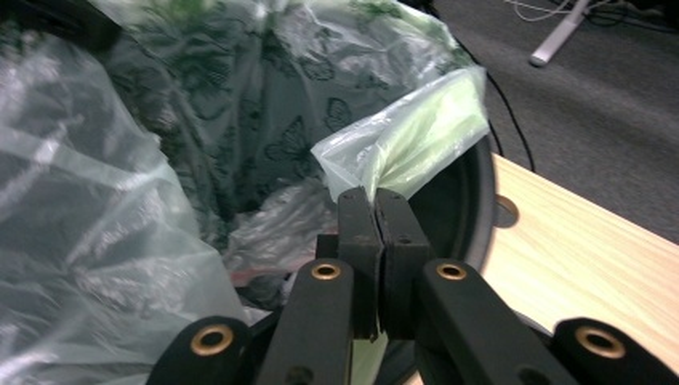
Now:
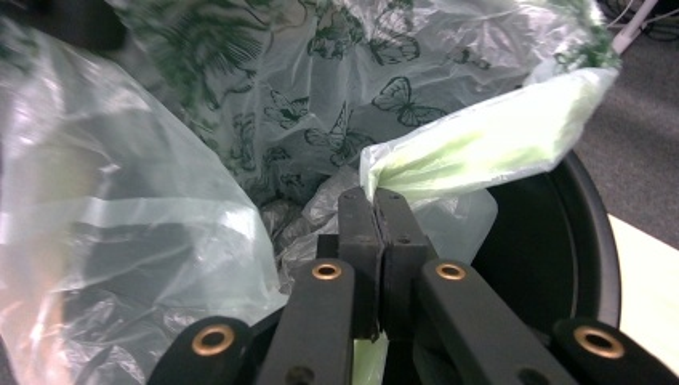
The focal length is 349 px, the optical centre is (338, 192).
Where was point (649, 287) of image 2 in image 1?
[577, 242]
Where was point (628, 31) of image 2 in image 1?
[573, 17]
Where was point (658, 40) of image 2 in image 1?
[600, 26]
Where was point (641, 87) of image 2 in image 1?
[585, 69]
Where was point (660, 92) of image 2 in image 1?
[602, 74]
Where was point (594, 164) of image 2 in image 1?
[545, 142]
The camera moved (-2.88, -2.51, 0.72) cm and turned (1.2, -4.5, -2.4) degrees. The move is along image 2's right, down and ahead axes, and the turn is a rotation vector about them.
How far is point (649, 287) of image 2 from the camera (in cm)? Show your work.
Same point in image 1: (577, 242)
Lens distortion: small
Corrected for the turn = (577, 242) rotated by (-1.2, 4.5, 2.4) degrees = (618, 264)
Parallax in x = 618 − 649 = -31 px
Pixels from centre = 618 − 338 = 280 px
Depth = (focal length × move right − pixels from centre × move ahead) / parallax = (349 × (-2.88) − 280 × 0.72) / (-31) = (-1005.12 − 201.6) / (-31) = -1206.72 / (-31) = 38.9 cm
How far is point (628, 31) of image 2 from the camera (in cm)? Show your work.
Same point in image 1: (573, 17)
Lens distortion: small
Corrected for the turn = (573, 17) rotated by (-1.2, 4.5, 2.4) degrees = (620, 27)
Parallax in x = 620 − 628 = -8 px, too small to triangulate
Depth by eye ≈ 151.0 cm
